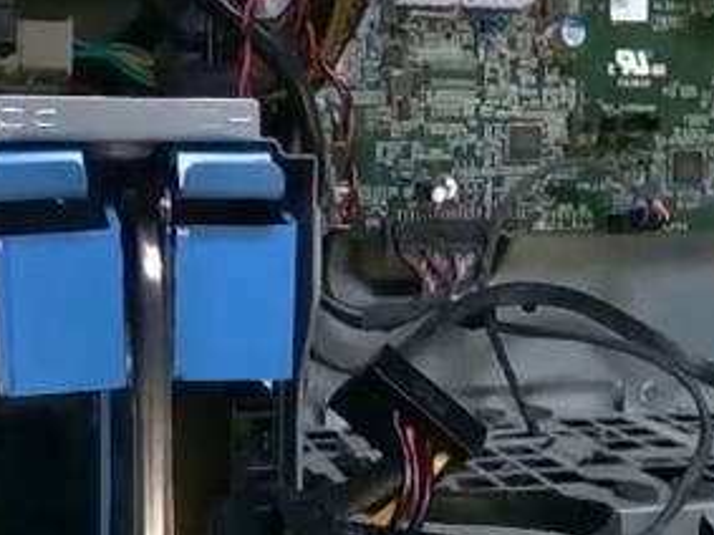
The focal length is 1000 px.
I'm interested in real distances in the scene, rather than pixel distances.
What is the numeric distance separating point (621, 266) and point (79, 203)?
0.243 meters

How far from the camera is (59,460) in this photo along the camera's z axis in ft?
0.607

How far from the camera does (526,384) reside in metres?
0.352

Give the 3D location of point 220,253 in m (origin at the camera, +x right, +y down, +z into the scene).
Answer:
(-0.022, -0.002, 0.164)

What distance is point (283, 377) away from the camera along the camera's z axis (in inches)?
6.67

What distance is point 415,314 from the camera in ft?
1.042

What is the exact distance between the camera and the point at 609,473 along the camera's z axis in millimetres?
290

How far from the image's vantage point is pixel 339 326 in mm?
324

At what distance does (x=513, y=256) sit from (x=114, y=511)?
7.71 inches

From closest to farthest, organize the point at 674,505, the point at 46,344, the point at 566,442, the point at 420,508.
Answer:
the point at 46,344 < the point at 420,508 < the point at 674,505 < the point at 566,442

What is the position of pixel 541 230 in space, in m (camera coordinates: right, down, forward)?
(0.058, -0.012, 0.336)

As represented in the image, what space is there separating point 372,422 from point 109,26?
0.159m

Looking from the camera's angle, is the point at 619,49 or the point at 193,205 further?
the point at 619,49

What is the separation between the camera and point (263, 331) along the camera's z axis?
0.168 meters

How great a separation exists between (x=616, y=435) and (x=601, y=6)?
0.447 ft

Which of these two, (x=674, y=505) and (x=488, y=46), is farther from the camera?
(x=488, y=46)

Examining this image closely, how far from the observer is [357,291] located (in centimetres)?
32.5

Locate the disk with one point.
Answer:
(66, 483)
